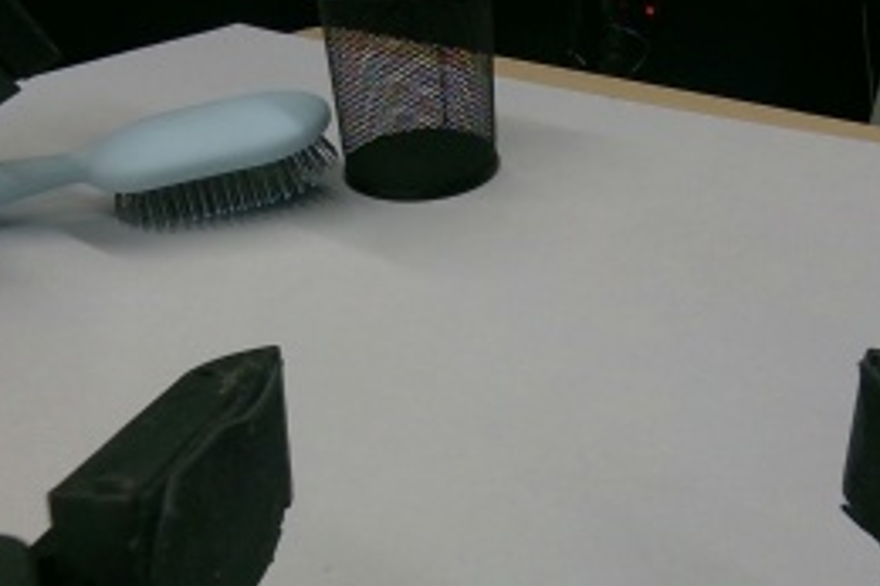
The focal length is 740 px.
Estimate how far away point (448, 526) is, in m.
0.202
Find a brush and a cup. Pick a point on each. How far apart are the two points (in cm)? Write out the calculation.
Brush: at (218, 160), depth ≈ 32.4 cm
Cup: at (407, 18), depth ≈ 31.4 cm
Offset across the image ≈ 10.3 cm
Depth offset = 32.4 - 31.4 = 1.0 cm
Straight-line distance = √(offset across the image² + depth offset²) = √(10.3² + 1.0²) = 10.3 cm
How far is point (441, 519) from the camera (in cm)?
20.5
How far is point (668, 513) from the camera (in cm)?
20.3
